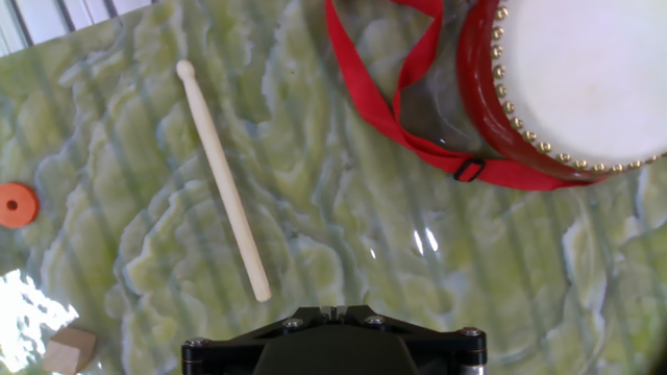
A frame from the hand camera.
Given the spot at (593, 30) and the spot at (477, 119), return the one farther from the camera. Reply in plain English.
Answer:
The farther one is the spot at (477, 119).
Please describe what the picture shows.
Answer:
A shiny green and white marbled surface holds a pale wooden drumstick, a red drum with a strap, an orange disc and a small wooden block, with a black gripper at the bottom edge.
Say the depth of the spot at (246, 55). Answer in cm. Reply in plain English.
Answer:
About 42.2 cm from the camera.
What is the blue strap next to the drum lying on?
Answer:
The strap is red, not blue; it lies on the marbled surface.
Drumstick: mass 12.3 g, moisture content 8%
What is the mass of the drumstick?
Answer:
12.3 g
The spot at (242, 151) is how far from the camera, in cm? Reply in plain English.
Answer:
43.4 cm or so.
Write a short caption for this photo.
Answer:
A red drum and a wooden drumstick on a glossy marbled surface.
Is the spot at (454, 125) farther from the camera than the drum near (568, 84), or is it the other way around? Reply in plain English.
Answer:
The spot at (454, 125) sits farther back.
